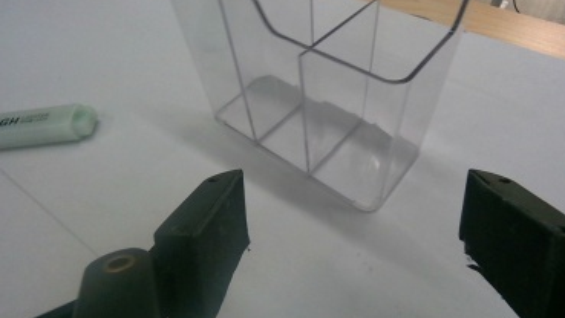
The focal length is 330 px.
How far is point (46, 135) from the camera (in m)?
0.20
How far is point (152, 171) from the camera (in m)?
0.20
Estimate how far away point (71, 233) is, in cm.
17.3
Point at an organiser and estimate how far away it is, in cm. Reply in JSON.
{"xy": [363, 87], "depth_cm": 12.3}
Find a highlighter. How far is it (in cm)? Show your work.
Position in the image: (52, 124)
Edges: (45, 107), (50, 142)
Size in pixels = sqrt((50 - 45)^2 + (142 - 107)^2) = 35 px
Actual size ≈ 2.3 cm
Distance from the camera = focal length * actual size / size in pixels = 330 * 2.3 / 35 = 21.7 cm
